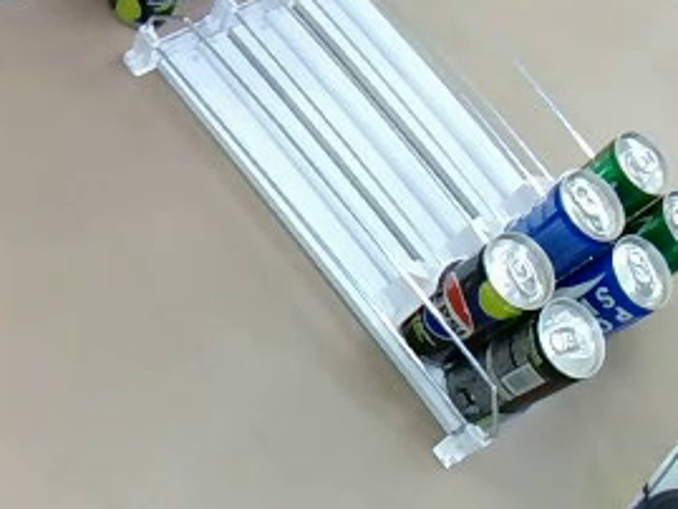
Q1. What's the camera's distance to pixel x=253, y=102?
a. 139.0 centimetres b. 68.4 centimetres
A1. b

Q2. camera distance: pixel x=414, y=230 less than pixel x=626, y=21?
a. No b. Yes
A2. b

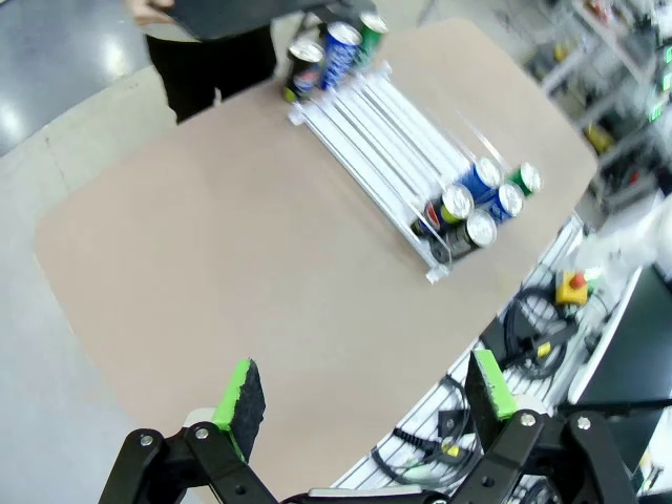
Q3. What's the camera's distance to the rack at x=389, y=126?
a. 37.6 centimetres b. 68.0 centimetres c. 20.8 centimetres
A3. b

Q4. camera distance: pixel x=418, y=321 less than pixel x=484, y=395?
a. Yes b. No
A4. b

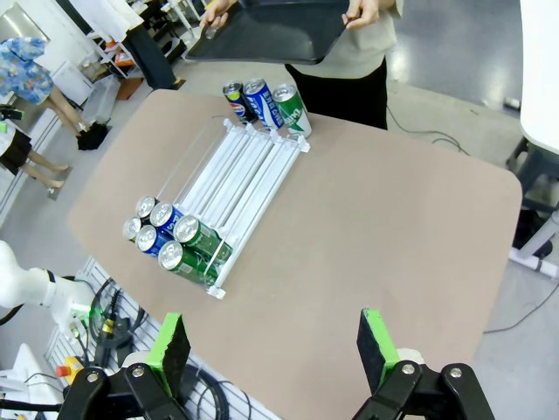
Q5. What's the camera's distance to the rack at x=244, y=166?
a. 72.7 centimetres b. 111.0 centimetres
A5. a

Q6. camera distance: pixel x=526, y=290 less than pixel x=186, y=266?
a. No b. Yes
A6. a

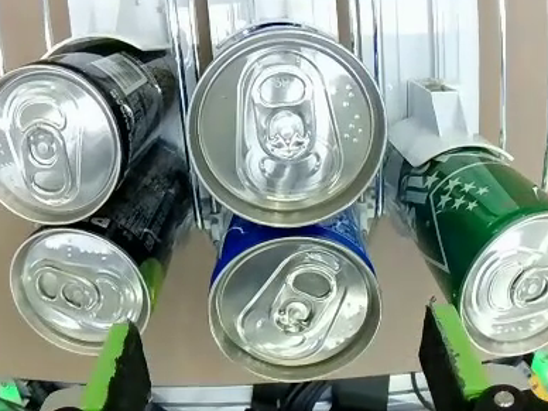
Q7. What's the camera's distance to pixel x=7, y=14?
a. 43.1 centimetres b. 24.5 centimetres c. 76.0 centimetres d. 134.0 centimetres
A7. b

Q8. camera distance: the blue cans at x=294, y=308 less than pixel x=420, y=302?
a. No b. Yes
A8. b

